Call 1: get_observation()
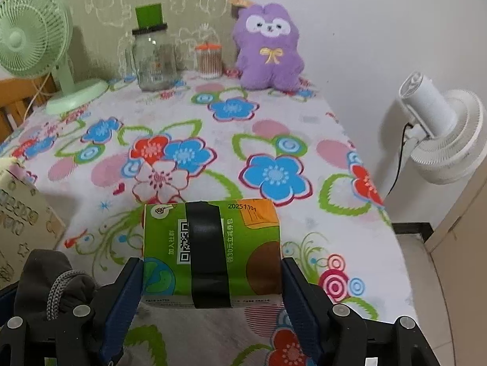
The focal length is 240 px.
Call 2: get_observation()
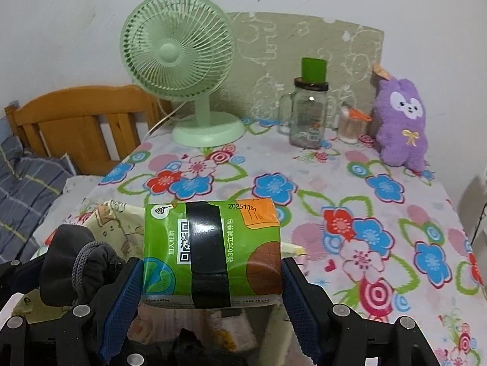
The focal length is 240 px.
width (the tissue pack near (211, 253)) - 3 inches
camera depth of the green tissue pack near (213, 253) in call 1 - 5 inches
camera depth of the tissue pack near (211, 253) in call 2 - 5 inches
